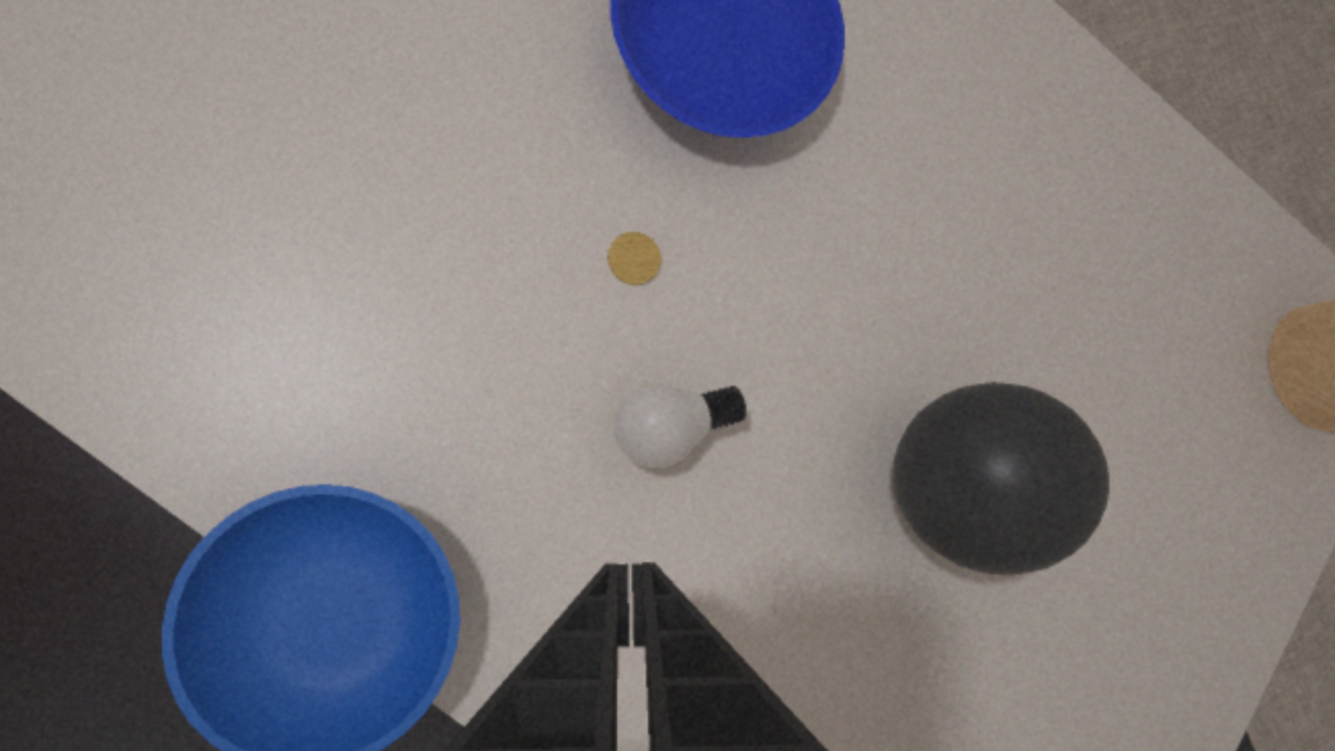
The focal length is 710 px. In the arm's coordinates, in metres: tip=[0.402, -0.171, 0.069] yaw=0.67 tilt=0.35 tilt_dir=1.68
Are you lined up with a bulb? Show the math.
Bulb: at (671, 421)
Going straight down, the gripper lands at: (575, 537)
Gap right in the image ≈ 0.028 m
Gap up in the image ≈ 0.039 m
Image right, in the arm's axes = (cos(yaw), sin(yaw)) = (cos(0.67), sin(0.67)) = (0.784, 0.621)
Image up, in the arm's axes = (-sin(yaw), cos(yaw)) = (-0.621, 0.784)
Move = gap right × image right + gap up × image up = 0.028 × (0.784, 0.621) + 0.039 × (-0.621, 0.784) = (-0.002, 0.048) m
New position = tip + move = (0.402, -0.171) + (-0.002, 0.048) = (0.400, -0.123) m
Length of the move = √((-0.002)² + 0.048²) = 0.048 m
Lined up (within 0.02 m)? 0.048 ≥ 0.02, so no
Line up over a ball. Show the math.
Ball: at (1001, 479)
Going straight down, the gripper lands at: (575, 537)
Gap right in the image ≈ 0.125 m
Gap up in the image ≈ 0.019 m
Image right, in the arm's axes = (cos(yaw), sin(yaw)) = (cos(0.67), sin(0.67)) = (0.784, 0.621)
Image up, in the arm's axes = (-sin(yaw), cos(yaw)) = (-0.621, 0.784)
Move = gap right × image right + gap up × image up = 0.125 × (0.784, 0.621) + 0.019 × (-0.621, 0.784) = (0.086, 0.093) m
New position = tip + move = (0.402, -0.171) + (0.086, 0.093) = (0.488, -0.078) m
Length of the move = √(0.086² + 0.093²) = 0.127 m
Already lined up (within 0.02 m)? 0.127 ≥ 0.02, so no
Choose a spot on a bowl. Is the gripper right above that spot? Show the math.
Bowl: at (310, 628)
Going straight down, the gripper lands at: (575, 537)
Gap right in the image ≈ -0.087 m
Gap up in the image ≈ -0.026 m
Image right, in the arm's axes = (cos(yaw), sin(yaw)) = (cos(0.67), sin(0.67)) = (0.784, 0.621)
Image up, in the arm's axes = (-sin(yaw), cos(yaw)) = (-0.621, 0.784)
Move = gap right × image right + gap up × image up = -0.087 × (0.784, 0.621) + (-0.026) × (-0.621, 0.784) = (-0.052, -0.074) m
New position = tip + move = (0.402, -0.171) + (-0.052, -0.074) = (0.350, -0.245) m
Length of the move = √((-0.052)² + (-0.074)²) = 0.090 m
Lined up (within 0.02 m)? 0.090 ≥ 0.02, so no
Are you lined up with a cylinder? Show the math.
Cylinder: at (1321, 364)
Going straight down, the gripper lands at: (575, 537)
Gap right in the image ≈ 0.312 m
Gap up in the image ≈ 0.065 m
Image right, in the arm's axes = (cos(yaw), sin(yaw)) = (cos(0.67), sin(0.67)) = (0.784, 0.621)
Image up, in the arm's axes = (-sin(yaw), cos(yaw)) = (-0.621, 0.784)
Move = gap right × image right + gap up × image up = 0.312 × (0.784, 0.621) + 0.065 × (-0.621, 0.784) = (0.204, 0.245) m
New position = tip + move = (0.402, -0.171) + (0.204, 0.245) = (0.606, 0.074) m
Length of the move = √(0.204² + 0.245²) = 0.319 m
Lined up (within 0.02 m)? 0.319 ≥ 0.02, so no
